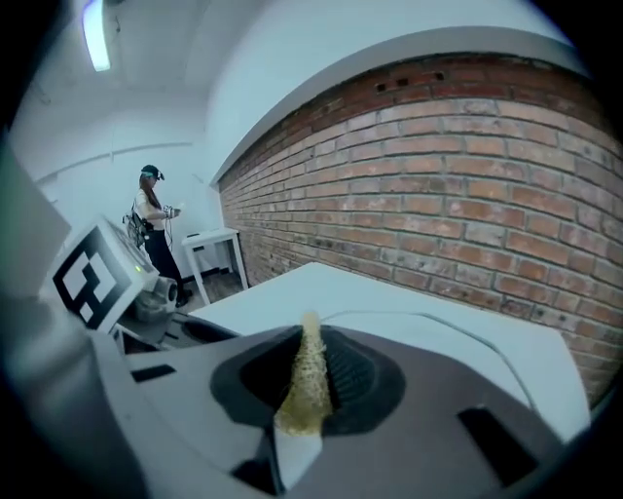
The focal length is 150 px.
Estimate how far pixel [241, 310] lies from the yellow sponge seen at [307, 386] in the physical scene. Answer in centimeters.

roughly 30 centimeters

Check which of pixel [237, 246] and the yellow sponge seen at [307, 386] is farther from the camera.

pixel [237, 246]

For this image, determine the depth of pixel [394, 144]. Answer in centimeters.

roughly 35 centimeters

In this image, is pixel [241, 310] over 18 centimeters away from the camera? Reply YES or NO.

YES

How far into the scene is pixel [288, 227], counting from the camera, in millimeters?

roughly 826 millimeters

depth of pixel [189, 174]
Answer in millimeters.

roughly 1574 millimeters

